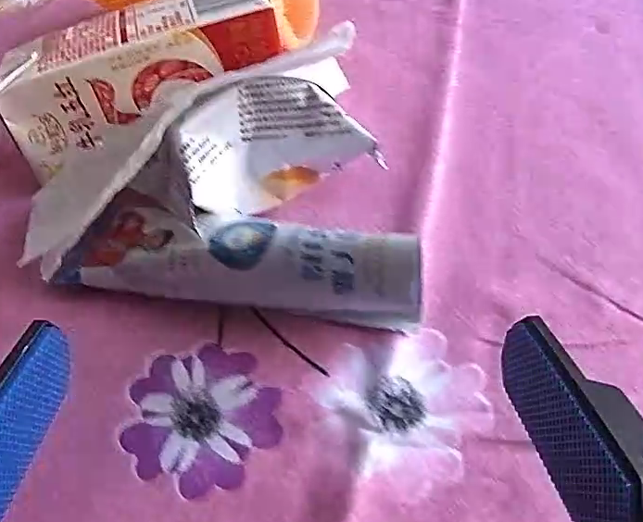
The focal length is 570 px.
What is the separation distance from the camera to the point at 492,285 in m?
0.177

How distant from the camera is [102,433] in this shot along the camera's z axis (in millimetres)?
157

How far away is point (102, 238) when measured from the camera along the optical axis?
17.9 cm

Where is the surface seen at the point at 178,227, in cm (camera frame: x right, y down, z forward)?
(-4.3, -1.0, 17.0)

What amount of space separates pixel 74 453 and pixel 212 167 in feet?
0.324

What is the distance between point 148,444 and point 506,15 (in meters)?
0.262

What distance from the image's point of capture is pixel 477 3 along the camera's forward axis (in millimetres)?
279

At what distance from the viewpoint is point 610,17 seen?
26.5 cm

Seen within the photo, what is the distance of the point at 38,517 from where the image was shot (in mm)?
140

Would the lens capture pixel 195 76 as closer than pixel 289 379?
No

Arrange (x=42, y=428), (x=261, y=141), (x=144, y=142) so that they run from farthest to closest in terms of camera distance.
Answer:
(x=261, y=141) > (x=144, y=142) > (x=42, y=428)

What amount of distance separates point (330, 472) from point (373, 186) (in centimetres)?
10.5

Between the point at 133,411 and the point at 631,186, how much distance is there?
191mm

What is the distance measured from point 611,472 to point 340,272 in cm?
8.9

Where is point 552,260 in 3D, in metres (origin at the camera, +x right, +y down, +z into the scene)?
(0.077, 0.002, 0.180)

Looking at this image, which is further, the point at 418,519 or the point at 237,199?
the point at 237,199

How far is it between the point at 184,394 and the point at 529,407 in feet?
0.327

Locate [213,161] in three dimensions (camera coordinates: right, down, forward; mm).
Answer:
(-34, -31, 175)

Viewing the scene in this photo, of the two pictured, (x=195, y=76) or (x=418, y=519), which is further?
(x=195, y=76)

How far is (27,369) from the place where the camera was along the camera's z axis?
0.095 metres

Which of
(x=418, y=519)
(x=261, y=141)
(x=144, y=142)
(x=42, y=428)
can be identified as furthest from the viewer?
(x=261, y=141)

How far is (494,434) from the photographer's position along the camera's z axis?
14.9 centimetres

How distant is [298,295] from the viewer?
15.7 cm
